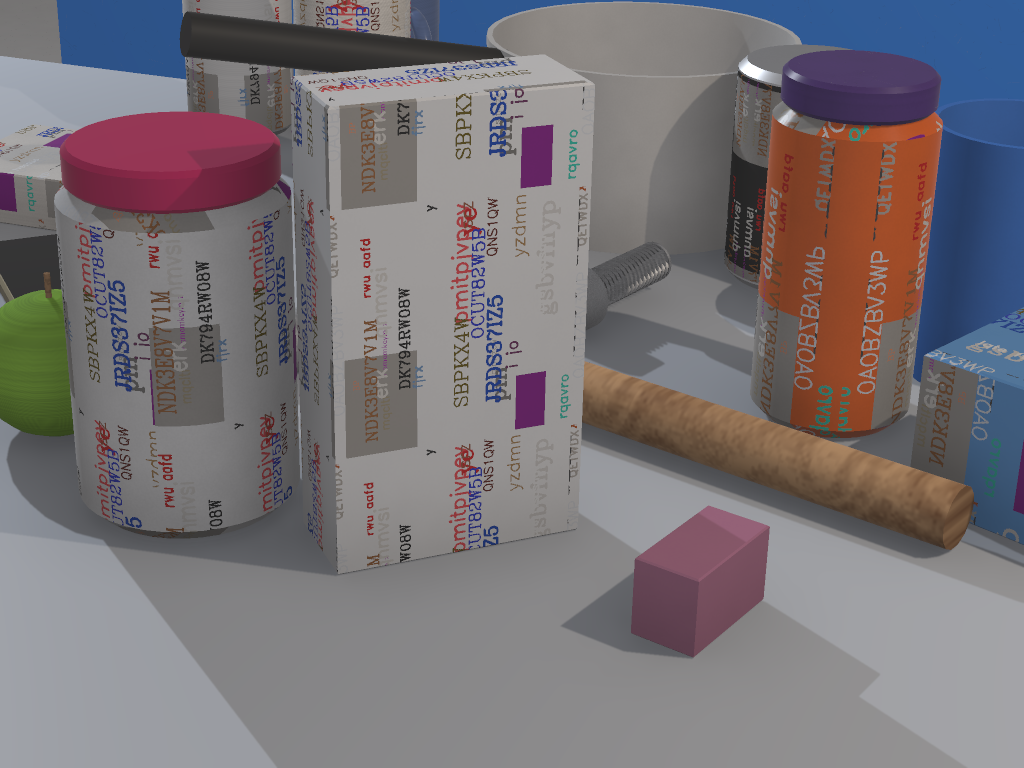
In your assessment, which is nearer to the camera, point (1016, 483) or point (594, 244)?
point (1016, 483)

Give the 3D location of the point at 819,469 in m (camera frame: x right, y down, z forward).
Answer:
(0.116, 0.032, 0.696)

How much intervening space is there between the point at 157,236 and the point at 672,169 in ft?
1.25

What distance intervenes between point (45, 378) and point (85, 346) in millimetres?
75

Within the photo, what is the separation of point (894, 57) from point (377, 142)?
25.5cm

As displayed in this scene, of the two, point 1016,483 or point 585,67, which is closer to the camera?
point 1016,483

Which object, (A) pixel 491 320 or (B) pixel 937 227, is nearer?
(A) pixel 491 320

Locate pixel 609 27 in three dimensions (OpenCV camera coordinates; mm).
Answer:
(57, -208, 1077)

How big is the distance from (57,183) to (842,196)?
1.452ft

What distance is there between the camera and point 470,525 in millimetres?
669

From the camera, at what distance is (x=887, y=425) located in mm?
764

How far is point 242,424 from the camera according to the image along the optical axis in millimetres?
662

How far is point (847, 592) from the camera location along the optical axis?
0.65 m

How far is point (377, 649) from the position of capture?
612 mm

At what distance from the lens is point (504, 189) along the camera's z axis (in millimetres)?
621

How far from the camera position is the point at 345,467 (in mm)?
639

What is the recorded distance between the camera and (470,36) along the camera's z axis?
1.48 m
